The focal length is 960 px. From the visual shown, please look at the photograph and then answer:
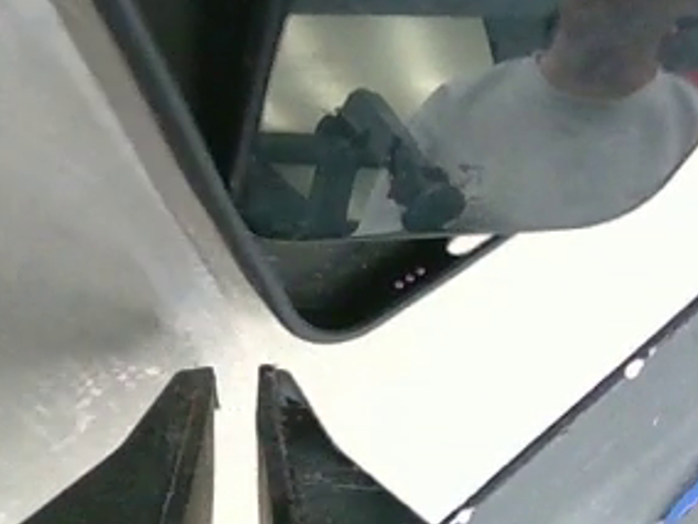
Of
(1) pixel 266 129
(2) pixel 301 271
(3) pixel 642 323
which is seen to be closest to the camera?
(1) pixel 266 129

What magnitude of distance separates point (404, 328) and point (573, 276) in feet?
0.144

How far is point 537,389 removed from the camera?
0.218m

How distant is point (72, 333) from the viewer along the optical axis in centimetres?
14.1

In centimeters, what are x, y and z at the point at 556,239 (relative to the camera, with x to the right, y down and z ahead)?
(4.1, -0.4, 19.8)

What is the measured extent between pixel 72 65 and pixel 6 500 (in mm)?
71

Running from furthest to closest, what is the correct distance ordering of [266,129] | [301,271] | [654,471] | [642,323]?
[654,471], [642,323], [301,271], [266,129]

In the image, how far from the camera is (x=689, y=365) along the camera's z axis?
24.7 centimetres

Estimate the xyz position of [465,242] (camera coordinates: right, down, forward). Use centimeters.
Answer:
(2.1, -0.4, 18.3)

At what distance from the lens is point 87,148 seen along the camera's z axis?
130 millimetres

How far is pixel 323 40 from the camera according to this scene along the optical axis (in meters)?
0.120

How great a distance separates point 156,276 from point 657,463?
0.538 feet

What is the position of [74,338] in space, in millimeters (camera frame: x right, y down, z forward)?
(-42, 12, 142)

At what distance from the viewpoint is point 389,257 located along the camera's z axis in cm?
17.3

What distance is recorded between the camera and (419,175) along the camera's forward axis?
0.139 metres

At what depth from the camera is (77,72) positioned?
124 mm

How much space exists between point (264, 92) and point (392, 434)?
0.094 meters

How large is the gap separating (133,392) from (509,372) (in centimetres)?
8.9

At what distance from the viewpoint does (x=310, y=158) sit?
0.433ft

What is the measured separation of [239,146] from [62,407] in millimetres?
52

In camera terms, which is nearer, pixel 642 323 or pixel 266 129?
pixel 266 129

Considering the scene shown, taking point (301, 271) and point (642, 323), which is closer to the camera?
point (301, 271)
